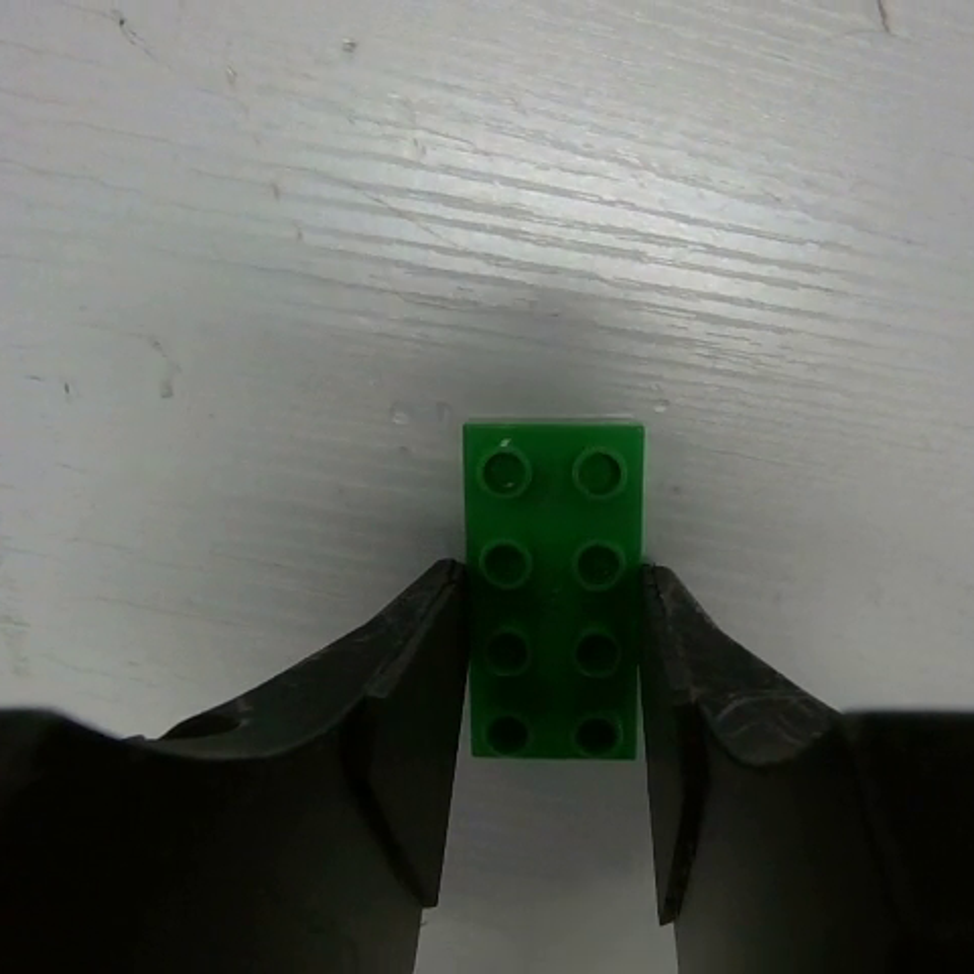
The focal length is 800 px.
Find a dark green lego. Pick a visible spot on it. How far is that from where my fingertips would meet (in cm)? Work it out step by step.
Where the fingertips would meet: at (554, 584), depth ≈ 14.9 cm
Dark green lego: at (554, 589), depth ≈ 14.2 cm
Forward = object depth − fingertip depth = 14.2 − 14.9 = -0.7 cm
Right of the fingertips ≈ 0.0 cm
Down from the fingertips ≈ 0.0 cm
Distance = √(forward² + right² + down²) = √((-0.7)² + 0.0² + 0.0²) = 0.7 cm
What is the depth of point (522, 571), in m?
0.141
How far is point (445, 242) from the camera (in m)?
0.137
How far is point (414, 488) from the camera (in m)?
0.146
